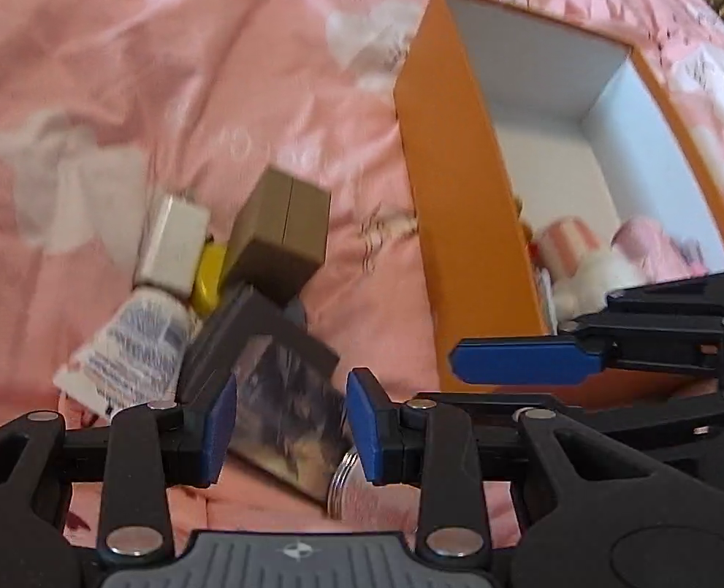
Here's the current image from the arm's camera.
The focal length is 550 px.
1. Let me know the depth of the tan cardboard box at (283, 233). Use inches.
About 11.6 in.
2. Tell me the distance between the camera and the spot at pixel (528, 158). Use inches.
About 18.9 in.
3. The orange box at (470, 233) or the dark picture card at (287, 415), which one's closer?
The dark picture card.
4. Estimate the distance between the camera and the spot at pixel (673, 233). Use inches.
About 16.2 in.
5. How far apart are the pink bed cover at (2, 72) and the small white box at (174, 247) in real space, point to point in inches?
About 6.6 in.
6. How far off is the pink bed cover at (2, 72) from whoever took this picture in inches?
About 10.8 in.
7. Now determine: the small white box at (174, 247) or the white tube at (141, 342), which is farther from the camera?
The small white box.
